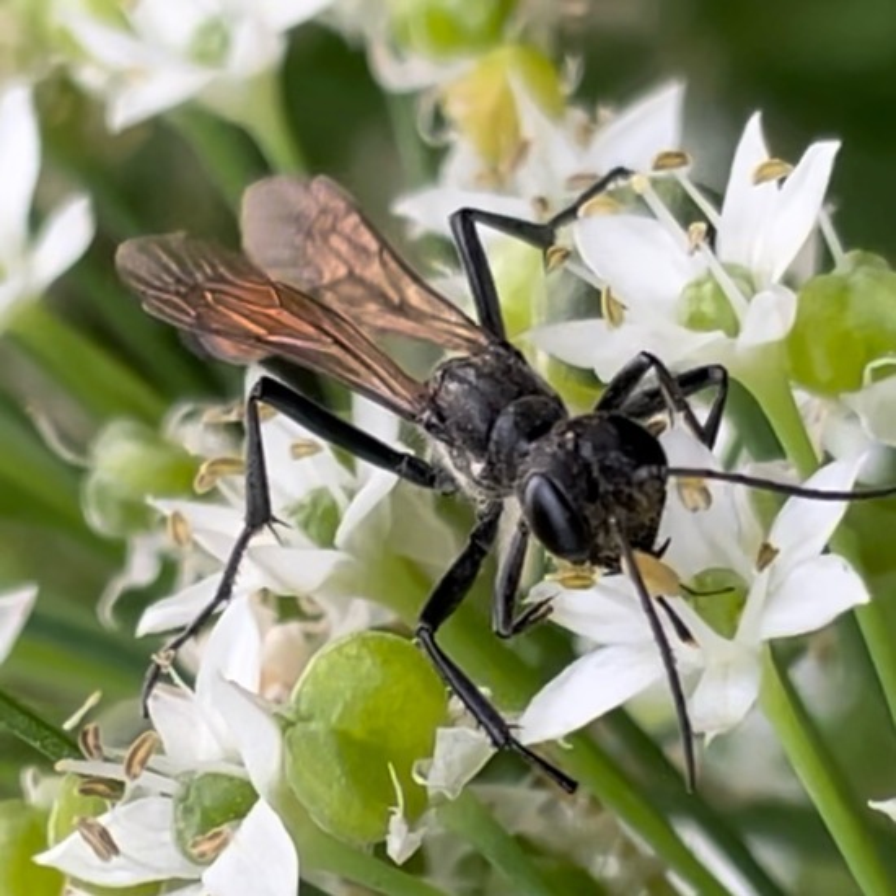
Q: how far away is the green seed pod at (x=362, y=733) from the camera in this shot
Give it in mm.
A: The depth of the green seed pod at (x=362, y=733) is 91mm.
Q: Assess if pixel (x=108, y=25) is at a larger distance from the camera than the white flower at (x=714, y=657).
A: yes
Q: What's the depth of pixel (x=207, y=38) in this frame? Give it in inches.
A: Seen from the camera, pixel (x=207, y=38) lies at a depth of 4.7in.
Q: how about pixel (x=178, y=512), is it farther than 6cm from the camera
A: yes
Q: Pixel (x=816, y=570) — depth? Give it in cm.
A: In this image, the depth of pixel (x=816, y=570) is roughly 9.0cm.
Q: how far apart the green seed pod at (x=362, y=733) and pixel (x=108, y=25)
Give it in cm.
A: In the real scene, the green seed pod at (x=362, y=733) and pixel (x=108, y=25) are separated by 3.8cm, point to point.
